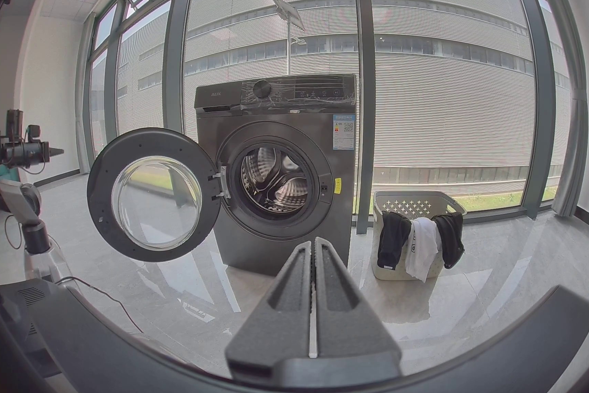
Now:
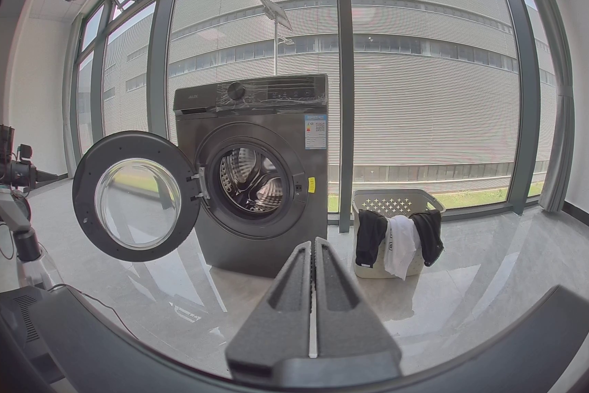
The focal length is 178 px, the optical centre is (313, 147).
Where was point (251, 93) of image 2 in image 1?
[278, 91]
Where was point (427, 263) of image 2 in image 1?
[447, 265]
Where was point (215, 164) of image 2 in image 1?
[237, 163]
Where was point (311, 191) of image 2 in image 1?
[337, 192]
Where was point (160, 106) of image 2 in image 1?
[176, 104]
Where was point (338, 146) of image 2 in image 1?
[358, 147]
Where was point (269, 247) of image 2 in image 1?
[290, 248]
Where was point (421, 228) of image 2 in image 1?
[444, 230]
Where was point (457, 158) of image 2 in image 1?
[474, 161]
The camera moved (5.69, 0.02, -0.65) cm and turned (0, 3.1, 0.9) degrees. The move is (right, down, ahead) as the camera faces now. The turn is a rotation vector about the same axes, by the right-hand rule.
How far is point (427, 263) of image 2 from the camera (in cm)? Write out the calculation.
Match in image 1: (447, 265)
Lens distortion: too large to triangulate
Depth by eye ≈ 54.6 cm
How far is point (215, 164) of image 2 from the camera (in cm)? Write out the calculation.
Match in image 1: (237, 163)
Lens distortion: too large to triangulate
Depth by eye ≈ 61.8 cm
